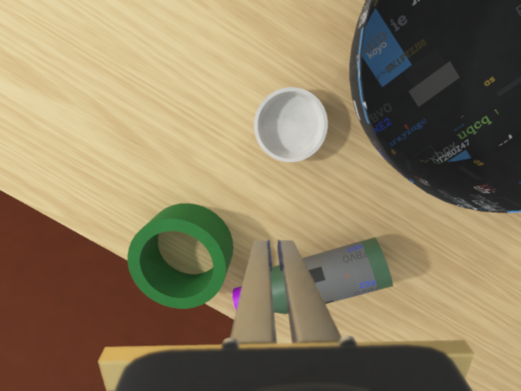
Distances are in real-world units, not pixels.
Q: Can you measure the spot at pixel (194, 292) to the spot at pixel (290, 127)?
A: Roughly 19.9 cm.
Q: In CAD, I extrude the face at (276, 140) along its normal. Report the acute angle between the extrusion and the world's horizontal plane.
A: Roughly 90 deg.
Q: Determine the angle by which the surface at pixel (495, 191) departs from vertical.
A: Roughly 6 deg.
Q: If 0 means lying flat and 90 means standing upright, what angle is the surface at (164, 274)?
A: Roughly 90 deg.
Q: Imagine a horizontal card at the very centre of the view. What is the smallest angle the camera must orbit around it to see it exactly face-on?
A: Roughly 18 deg.
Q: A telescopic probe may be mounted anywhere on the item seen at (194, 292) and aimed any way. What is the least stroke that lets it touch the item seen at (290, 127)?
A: Roughly 9.2 cm.
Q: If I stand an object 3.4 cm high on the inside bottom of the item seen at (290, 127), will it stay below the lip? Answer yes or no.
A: No.
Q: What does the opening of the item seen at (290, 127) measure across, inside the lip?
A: Roughly 6.2 cm.
